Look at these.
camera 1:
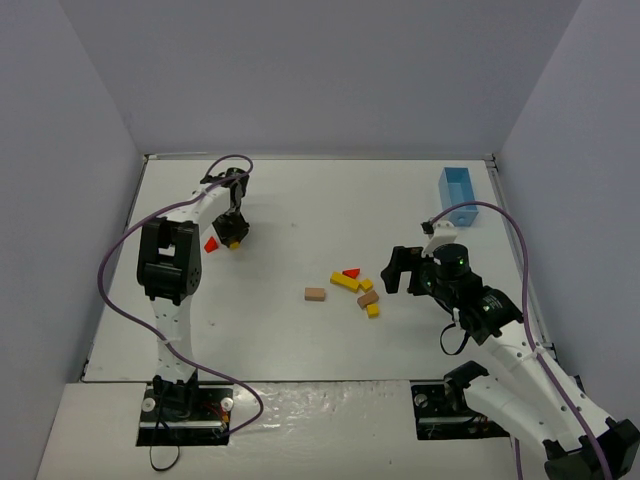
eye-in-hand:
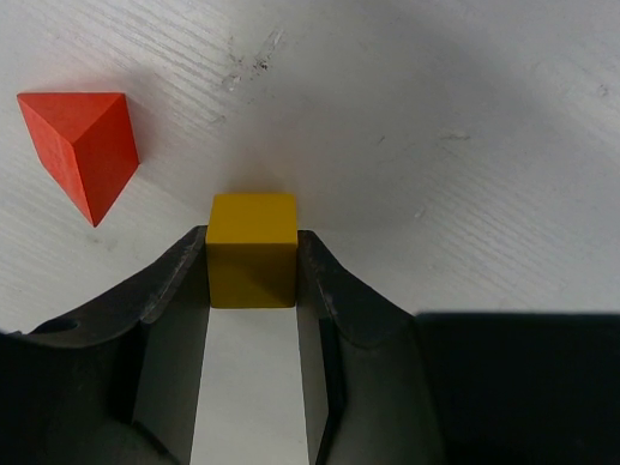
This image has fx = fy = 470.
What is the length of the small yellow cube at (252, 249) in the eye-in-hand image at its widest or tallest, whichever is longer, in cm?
3.5
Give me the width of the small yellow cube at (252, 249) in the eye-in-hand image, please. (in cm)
2.4
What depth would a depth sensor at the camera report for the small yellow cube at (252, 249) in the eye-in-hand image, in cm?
12.7
